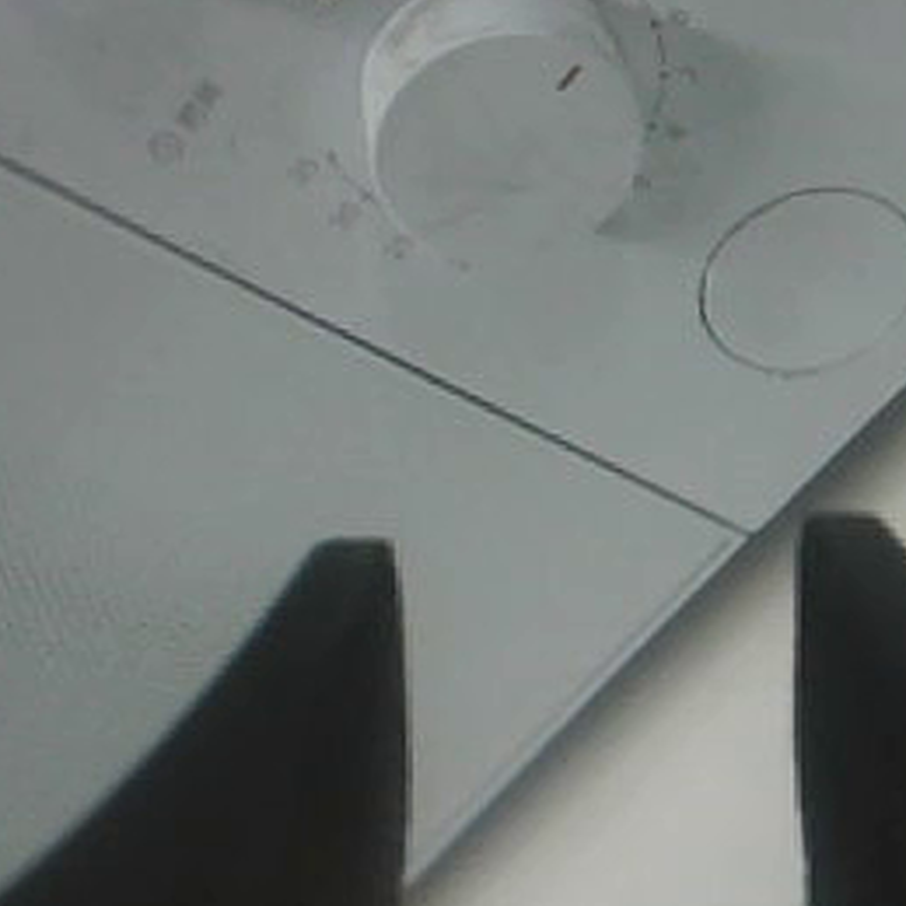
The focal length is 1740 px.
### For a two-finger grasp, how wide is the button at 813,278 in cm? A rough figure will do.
3 cm.

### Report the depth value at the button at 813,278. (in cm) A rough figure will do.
27 cm.

